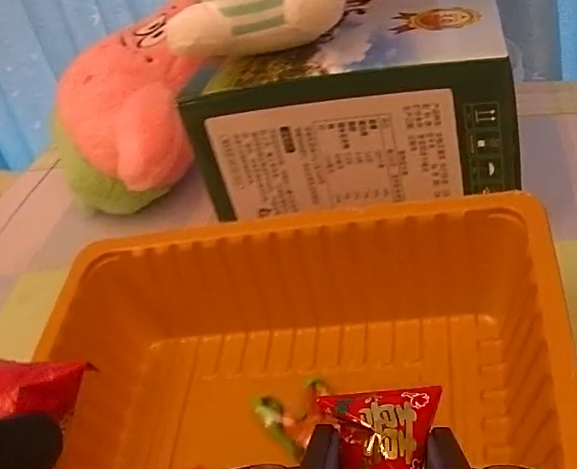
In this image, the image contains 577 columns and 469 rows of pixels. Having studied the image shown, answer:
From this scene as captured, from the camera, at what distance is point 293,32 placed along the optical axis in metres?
0.37

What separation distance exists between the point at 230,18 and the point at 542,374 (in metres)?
0.27

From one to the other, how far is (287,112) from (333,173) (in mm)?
48

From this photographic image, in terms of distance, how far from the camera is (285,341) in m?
0.37

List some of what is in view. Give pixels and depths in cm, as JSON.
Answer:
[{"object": "green wrapped sweet", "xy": [270, 414], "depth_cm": 30.6}]

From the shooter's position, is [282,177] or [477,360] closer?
[477,360]

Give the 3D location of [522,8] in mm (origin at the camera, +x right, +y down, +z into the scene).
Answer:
(212, -216, 545)

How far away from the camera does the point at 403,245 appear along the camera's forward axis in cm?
32.8

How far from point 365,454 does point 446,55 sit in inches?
10.46

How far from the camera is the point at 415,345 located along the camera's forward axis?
13.27 inches

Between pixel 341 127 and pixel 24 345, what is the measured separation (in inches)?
10.87

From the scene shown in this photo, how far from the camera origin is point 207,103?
1.248 feet

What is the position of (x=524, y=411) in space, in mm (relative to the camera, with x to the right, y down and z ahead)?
(105, 79, 265)

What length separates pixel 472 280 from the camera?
32.9cm

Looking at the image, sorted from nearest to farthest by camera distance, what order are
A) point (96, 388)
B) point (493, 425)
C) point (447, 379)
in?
point (493, 425) → point (447, 379) → point (96, 388)

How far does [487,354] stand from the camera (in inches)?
12.56

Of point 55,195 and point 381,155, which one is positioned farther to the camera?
point 55,195

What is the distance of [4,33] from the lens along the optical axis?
1074 mm
